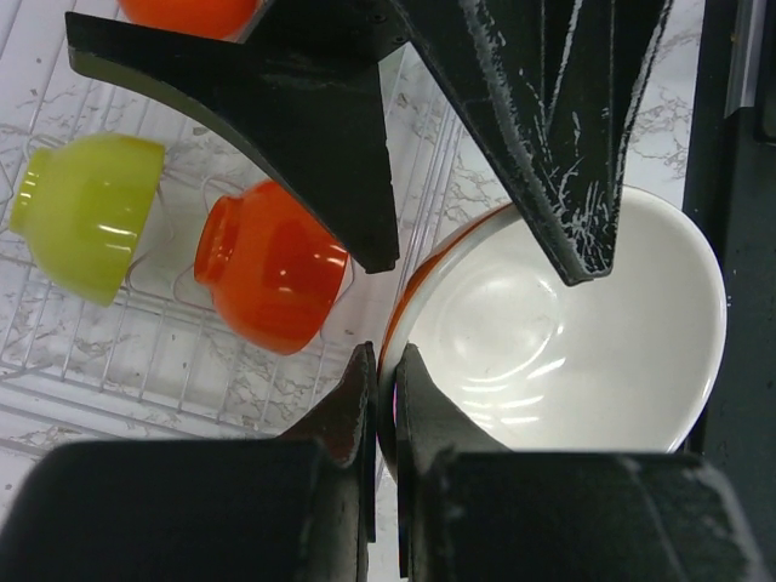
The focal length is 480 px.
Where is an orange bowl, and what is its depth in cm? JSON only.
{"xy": [270, 266], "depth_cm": 25.0}
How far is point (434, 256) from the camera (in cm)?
12.9
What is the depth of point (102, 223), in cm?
26.1
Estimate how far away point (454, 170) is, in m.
0.369
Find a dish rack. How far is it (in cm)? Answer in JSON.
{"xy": [143, 366], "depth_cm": 36.0}
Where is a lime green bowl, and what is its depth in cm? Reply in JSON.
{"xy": [81, 205], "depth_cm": 26.0}
